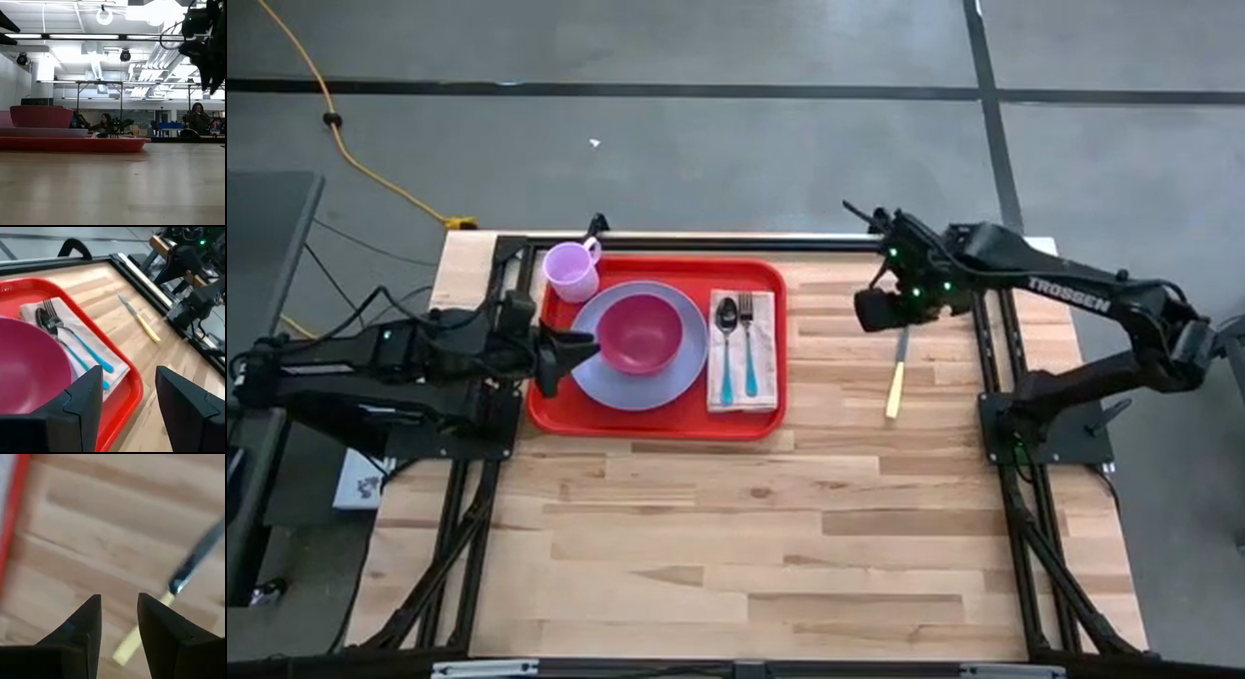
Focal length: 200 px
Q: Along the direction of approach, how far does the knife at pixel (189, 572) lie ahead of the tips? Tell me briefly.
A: Close to 0.125m.
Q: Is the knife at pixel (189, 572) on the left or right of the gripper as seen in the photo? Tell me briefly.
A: From what I can see, right.
